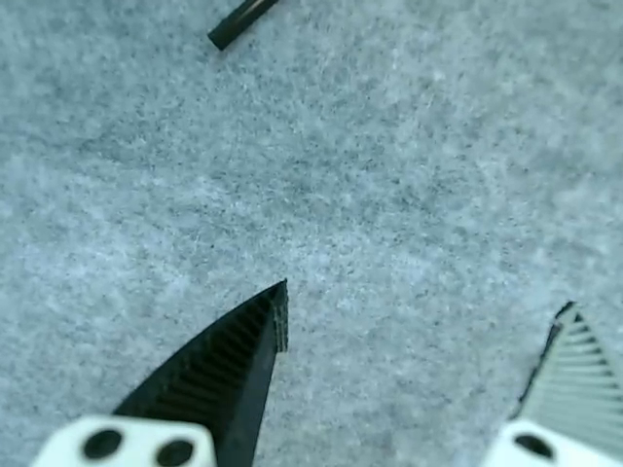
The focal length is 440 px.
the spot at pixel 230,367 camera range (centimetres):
9.5
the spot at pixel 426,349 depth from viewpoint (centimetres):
13.9
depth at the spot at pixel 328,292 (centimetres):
13.3
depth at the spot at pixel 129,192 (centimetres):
12.5
